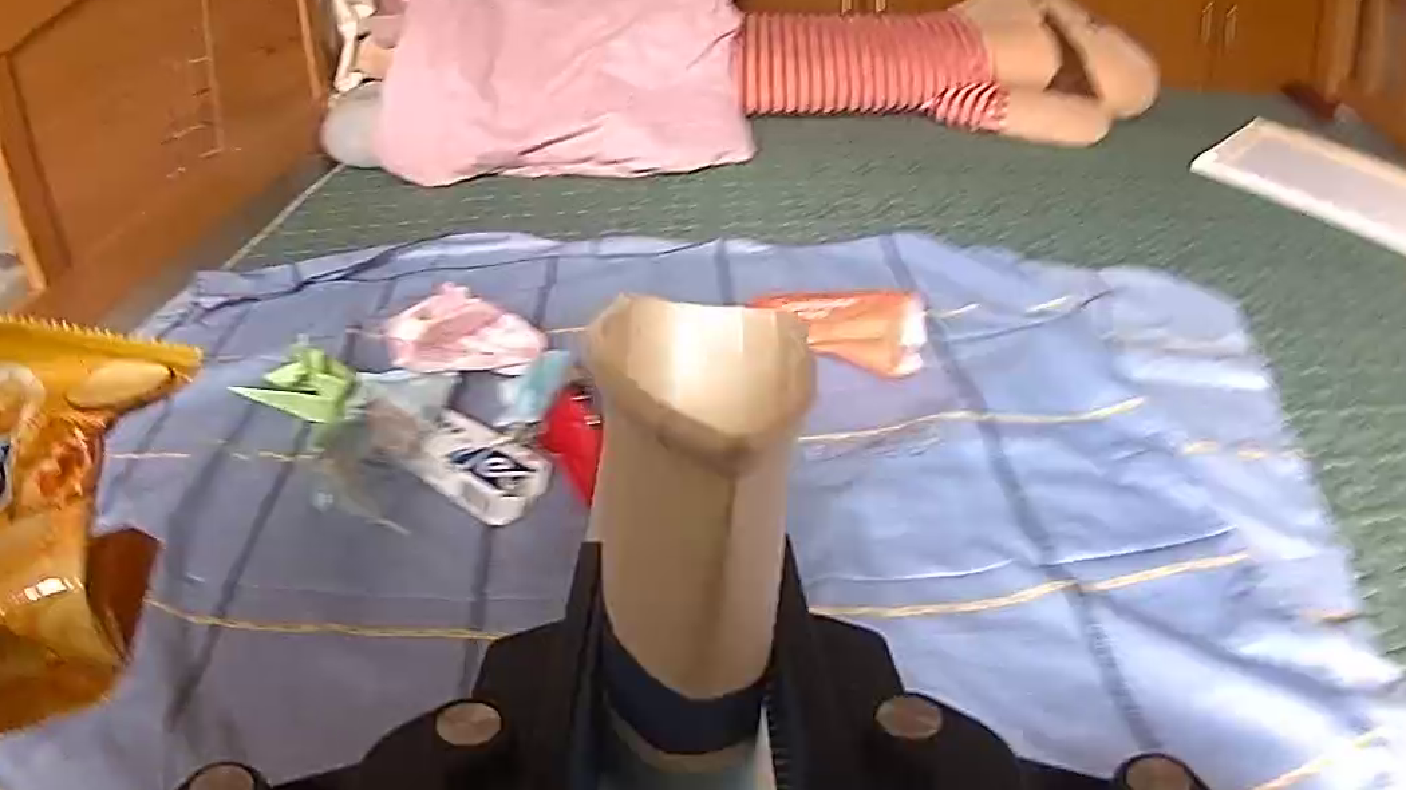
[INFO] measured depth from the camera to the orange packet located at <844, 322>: 592mm
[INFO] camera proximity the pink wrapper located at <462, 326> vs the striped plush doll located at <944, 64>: The pink wrapper
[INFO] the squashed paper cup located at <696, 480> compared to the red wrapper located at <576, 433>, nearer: The squashed paper cup
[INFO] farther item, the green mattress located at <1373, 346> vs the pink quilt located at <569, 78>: The pink quilt
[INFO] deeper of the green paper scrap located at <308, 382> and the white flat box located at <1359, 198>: The white flat box
